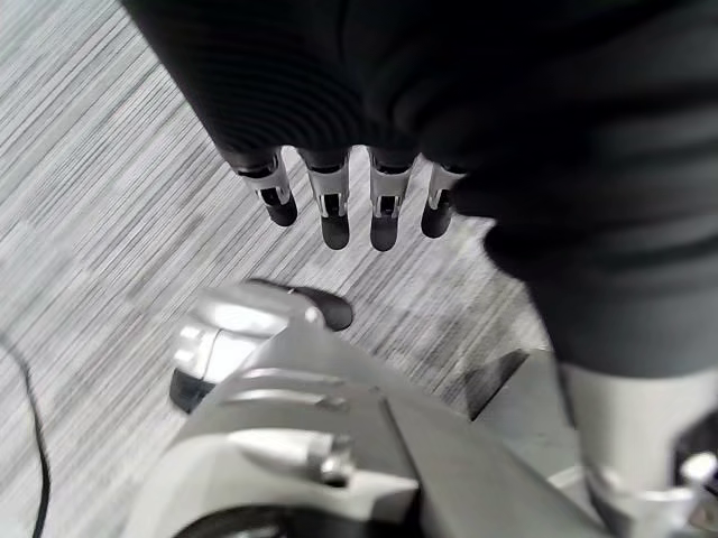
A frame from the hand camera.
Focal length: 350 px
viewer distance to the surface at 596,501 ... 9.7 cm.
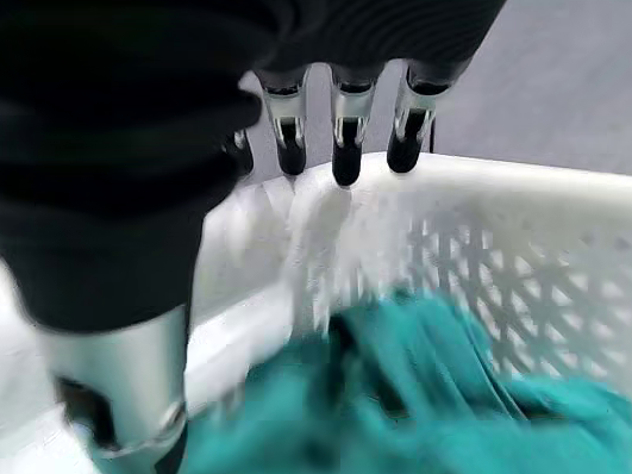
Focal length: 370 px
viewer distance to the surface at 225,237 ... 14.9 cm.
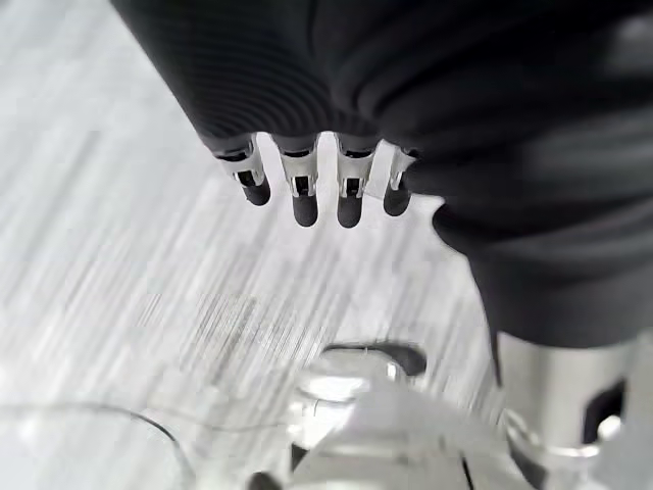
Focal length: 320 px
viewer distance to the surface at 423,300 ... 56.5 cm.
